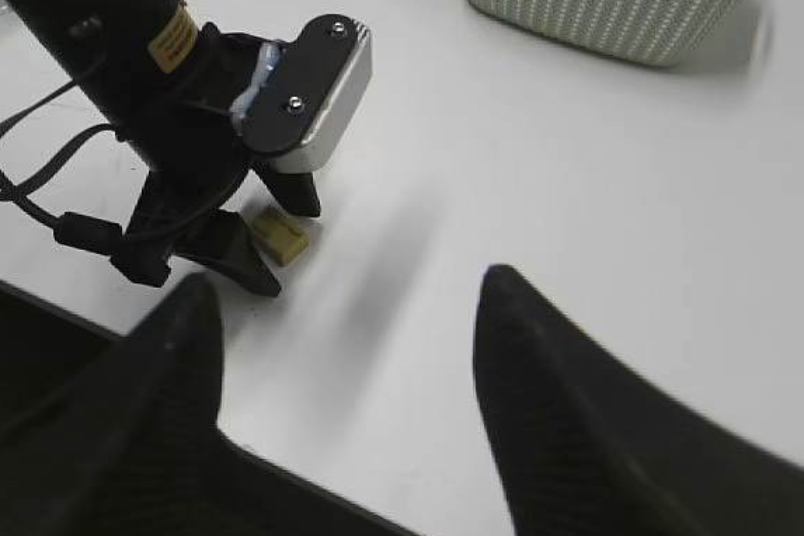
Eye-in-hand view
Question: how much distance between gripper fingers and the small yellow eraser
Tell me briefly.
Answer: About 0.263 m.

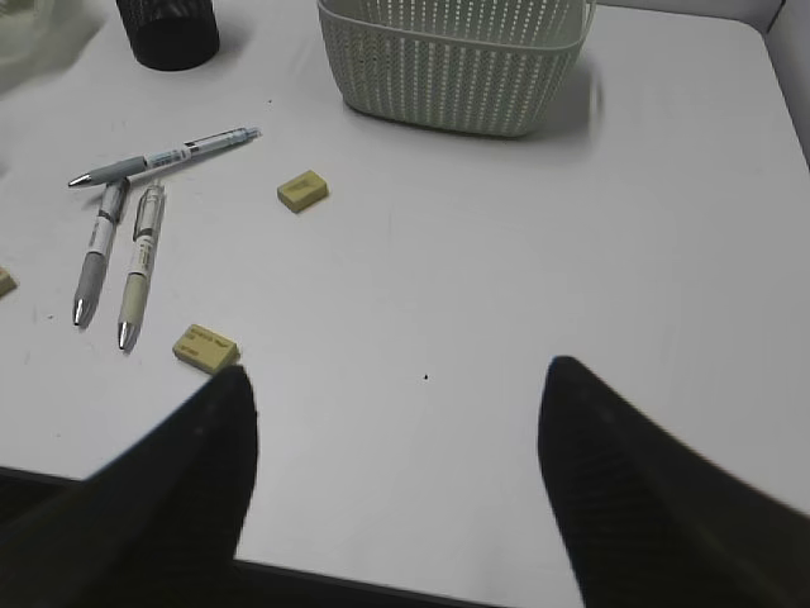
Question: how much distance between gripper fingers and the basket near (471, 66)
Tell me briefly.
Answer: About 0.379 m.

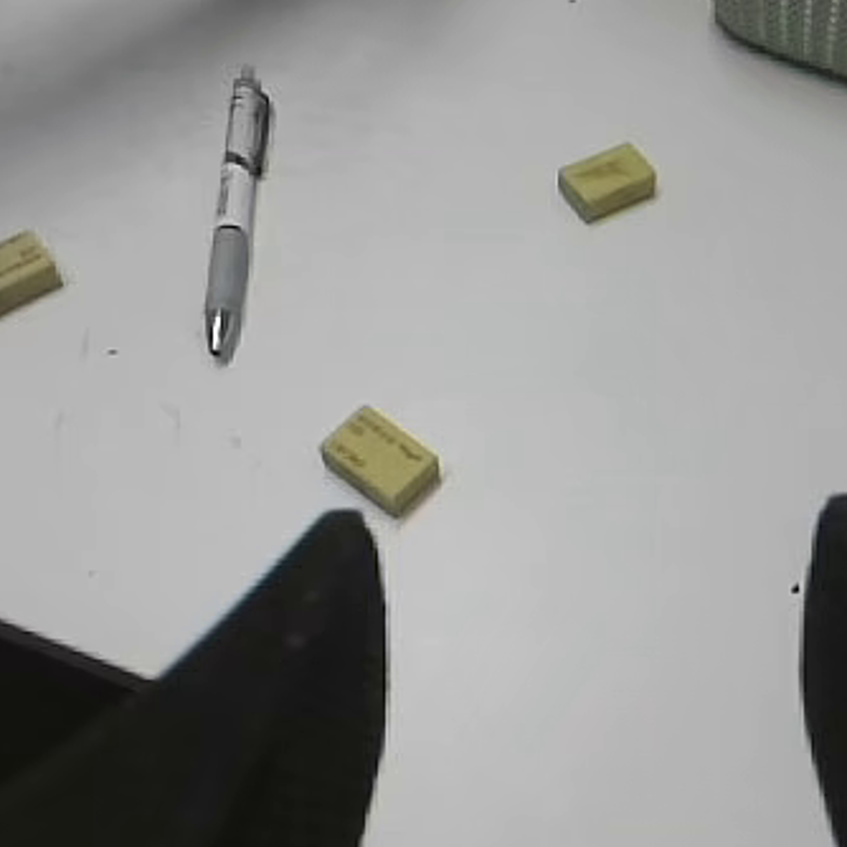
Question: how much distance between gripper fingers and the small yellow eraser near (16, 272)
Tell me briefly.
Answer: About 0.367 m.

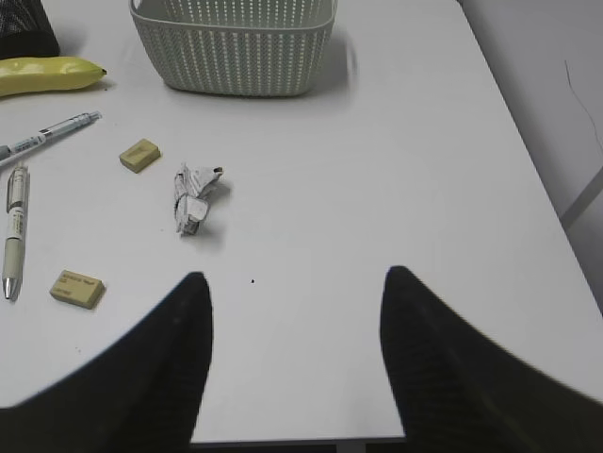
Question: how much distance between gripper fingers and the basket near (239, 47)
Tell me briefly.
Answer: About 0.382 m.

